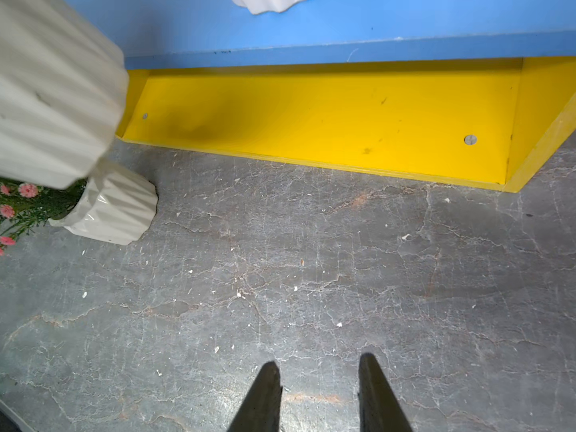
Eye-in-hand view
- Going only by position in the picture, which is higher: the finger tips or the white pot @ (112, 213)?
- The white pot @ (112, 213).
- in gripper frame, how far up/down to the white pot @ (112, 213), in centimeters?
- Down: 3.3 cm.
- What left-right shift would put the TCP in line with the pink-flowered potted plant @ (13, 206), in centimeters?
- Left: 26.8 cm.
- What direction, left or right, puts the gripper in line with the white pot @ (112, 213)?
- Left.
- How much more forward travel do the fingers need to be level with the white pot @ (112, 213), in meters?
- 0.218 m.
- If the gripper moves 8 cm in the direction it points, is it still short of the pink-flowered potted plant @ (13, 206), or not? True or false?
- True.
